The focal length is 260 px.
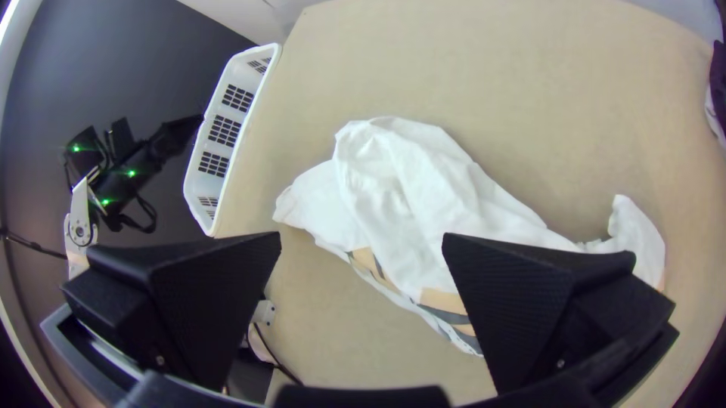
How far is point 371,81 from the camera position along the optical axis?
394mm

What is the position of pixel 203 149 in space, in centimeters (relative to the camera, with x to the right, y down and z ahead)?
(-60.4, -9.1, 84.8)

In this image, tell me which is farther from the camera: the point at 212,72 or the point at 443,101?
the point at 212,72

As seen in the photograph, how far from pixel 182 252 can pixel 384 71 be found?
0.38 metres

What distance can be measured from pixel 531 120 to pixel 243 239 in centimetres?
29.5

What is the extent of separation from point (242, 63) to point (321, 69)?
21.05 inches

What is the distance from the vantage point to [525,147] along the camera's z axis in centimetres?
24.5

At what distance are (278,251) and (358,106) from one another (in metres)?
0.33

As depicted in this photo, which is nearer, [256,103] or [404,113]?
[404,113]

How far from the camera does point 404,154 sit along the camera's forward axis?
0.730 feet

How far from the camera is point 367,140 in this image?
25.5cm

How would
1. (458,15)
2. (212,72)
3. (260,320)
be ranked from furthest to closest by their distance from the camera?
(212,72)
(260,320)
(458,15)

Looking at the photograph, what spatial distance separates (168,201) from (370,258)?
1399mm

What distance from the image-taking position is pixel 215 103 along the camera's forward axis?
83.5cm

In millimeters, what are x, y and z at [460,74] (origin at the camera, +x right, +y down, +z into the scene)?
(128, -130, 308)

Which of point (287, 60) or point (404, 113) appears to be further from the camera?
point (287, 60)

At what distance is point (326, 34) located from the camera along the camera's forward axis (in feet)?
1.65

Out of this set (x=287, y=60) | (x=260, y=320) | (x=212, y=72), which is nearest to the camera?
(x=260, y=320)

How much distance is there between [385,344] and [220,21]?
5.332 feet

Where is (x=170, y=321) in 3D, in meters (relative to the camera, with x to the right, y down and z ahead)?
(-0.045, 0.035, 0.041)

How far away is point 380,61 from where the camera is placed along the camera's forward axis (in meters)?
0.39

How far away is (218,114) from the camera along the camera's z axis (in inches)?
33.74

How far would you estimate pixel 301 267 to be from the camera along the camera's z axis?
395mm
